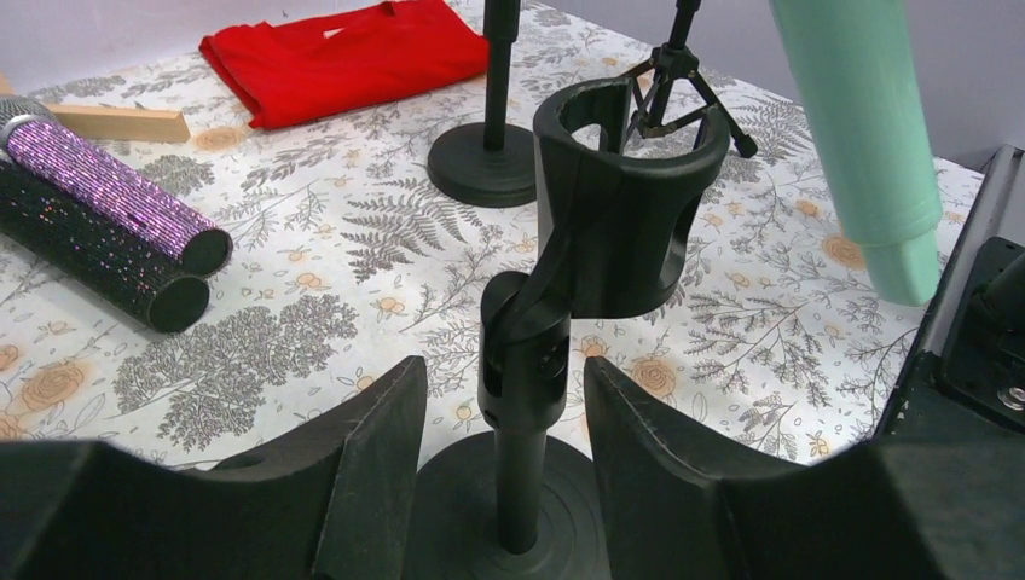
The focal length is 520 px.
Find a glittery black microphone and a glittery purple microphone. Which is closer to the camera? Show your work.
Glittery black microphone: pixel (73, 236), depth: about 30.7 cm
Glittery purple microphone: pixel (44, 148), depth: about 35.6 cm
Compare the depths: 30.7 < 35.6
Closer: glittery black microphone
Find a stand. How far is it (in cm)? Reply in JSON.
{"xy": [481, 154], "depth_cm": 43.0}
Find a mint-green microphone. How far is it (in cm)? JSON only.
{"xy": [845, 35], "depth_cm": 16.0}
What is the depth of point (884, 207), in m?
0.186
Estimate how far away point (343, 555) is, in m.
0.073
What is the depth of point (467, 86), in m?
0.551
